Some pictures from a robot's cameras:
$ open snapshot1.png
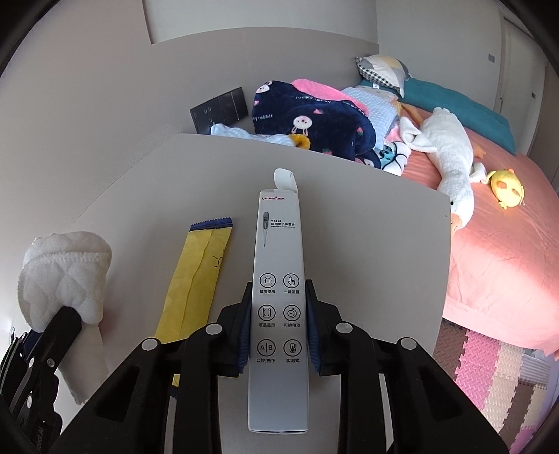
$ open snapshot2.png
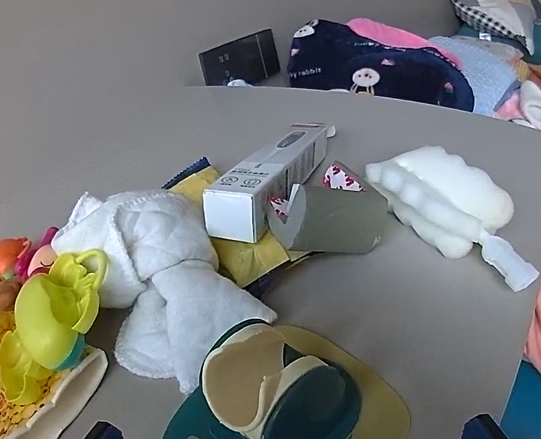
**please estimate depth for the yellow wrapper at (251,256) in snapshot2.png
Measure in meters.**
0.207 m

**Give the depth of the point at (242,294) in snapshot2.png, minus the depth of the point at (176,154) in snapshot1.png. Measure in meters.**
-0.142 m

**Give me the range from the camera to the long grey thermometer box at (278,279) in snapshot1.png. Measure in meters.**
0.106 m

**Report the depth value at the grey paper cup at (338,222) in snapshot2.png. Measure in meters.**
0.194 m

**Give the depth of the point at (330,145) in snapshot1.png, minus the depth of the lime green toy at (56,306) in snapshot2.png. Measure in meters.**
0.234 m

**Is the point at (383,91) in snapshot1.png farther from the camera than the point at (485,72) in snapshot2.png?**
Yes

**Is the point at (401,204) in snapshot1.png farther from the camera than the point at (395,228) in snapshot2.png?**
No

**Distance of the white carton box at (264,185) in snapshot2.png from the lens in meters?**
0.203 m

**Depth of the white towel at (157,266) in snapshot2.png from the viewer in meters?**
0.182 m

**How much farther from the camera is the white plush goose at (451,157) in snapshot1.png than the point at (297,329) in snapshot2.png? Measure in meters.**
0.368 m

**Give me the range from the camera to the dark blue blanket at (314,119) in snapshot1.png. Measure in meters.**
0.398 m

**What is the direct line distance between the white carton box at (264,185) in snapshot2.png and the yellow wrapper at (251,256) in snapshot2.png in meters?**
0.036 m

